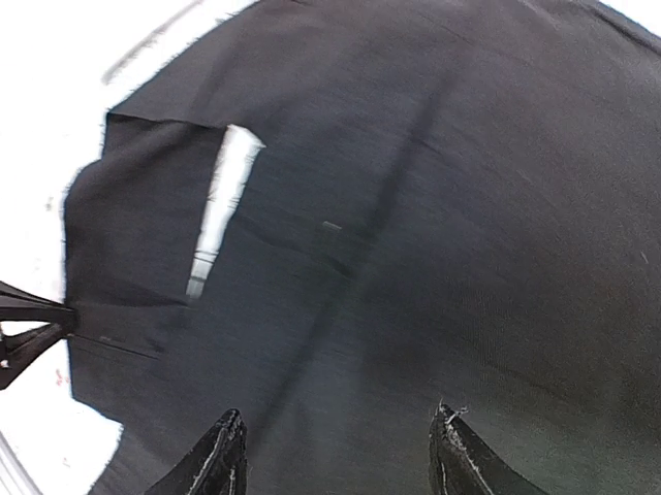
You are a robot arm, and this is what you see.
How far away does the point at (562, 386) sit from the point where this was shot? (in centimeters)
About 15 cm.
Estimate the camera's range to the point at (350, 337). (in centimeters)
About 18 cm.
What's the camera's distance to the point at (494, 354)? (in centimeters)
About 16 cm.
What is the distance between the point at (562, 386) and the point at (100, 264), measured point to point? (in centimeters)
About 32 cm.
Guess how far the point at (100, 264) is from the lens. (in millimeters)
About 227 mm.
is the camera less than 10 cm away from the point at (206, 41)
No.
